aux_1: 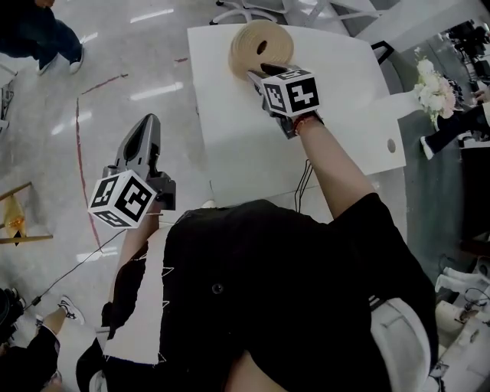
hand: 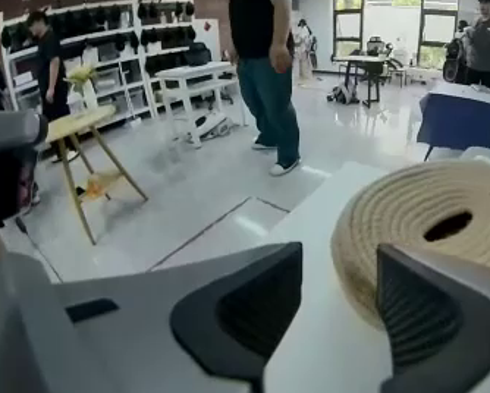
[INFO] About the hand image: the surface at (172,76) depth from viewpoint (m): 2.08
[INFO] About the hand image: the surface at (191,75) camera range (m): 2.03
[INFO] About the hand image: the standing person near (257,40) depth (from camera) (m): 1.19
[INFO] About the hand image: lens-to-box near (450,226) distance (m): 0.15
